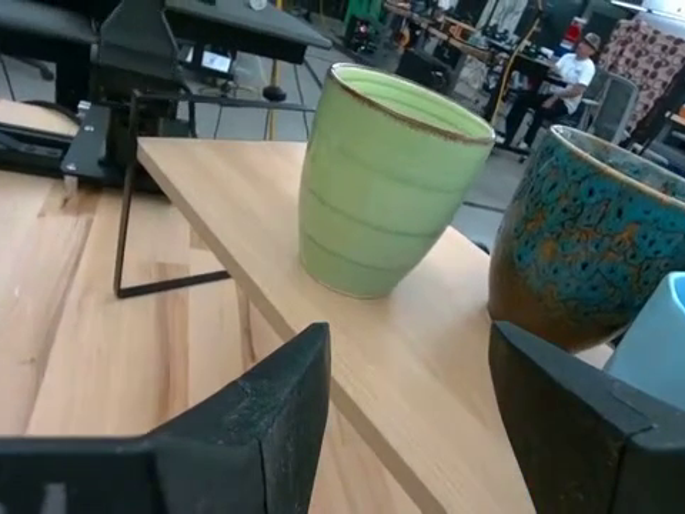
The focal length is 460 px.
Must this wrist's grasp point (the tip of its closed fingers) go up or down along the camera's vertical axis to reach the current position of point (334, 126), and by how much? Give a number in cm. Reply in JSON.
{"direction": "up", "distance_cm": 7.8}

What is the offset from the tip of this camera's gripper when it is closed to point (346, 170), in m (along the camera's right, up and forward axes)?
(-0.015, 0.059, 0.105)

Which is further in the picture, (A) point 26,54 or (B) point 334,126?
(A) point 26,54

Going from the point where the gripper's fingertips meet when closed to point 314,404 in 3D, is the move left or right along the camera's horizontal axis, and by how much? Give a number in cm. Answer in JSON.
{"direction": "left", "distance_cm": 2.2}

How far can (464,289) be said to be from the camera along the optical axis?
303mm

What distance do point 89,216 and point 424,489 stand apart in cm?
44.2

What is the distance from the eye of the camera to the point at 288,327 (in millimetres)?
226

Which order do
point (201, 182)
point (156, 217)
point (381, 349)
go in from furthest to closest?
point (156, 217)
point (201, 182)
point (381, 349)

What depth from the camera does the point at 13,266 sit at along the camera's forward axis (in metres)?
0.40

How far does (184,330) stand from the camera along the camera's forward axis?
15.60 inches

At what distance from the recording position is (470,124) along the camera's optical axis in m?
0.25

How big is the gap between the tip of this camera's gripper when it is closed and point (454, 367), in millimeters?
139

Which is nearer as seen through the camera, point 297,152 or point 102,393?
point 102,393

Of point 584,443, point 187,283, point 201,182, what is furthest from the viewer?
point 187,283

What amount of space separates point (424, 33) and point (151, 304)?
4656 mm

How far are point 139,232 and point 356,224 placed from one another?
34.0 cm

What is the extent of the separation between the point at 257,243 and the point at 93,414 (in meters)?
0.17

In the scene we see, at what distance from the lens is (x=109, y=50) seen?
453 mm

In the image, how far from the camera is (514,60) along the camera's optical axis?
12.706 feet

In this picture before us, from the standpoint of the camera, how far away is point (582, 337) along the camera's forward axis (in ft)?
0.79

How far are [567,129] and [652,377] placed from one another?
0.17 meters

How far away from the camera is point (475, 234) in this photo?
280.5cm

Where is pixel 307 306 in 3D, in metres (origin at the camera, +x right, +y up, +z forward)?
(-0.018, -0.025, 0.240)

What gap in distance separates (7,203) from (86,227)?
75 millimetres

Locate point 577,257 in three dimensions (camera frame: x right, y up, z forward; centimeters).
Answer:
(11.3, 0.0, 21.5)

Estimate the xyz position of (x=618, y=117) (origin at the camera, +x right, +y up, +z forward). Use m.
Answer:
(1.769, 0.891, 2.837)

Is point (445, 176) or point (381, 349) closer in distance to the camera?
point (445, 176)
